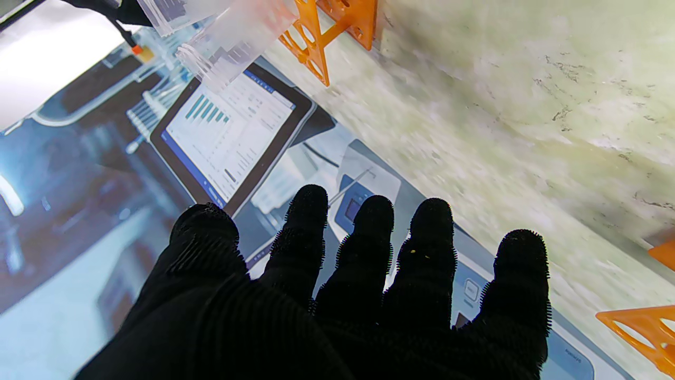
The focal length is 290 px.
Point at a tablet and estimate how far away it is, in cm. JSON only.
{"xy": [221, 138], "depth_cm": 75.6}
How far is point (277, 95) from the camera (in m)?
0.772
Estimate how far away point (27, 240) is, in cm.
72.9
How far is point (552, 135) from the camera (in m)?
0.162
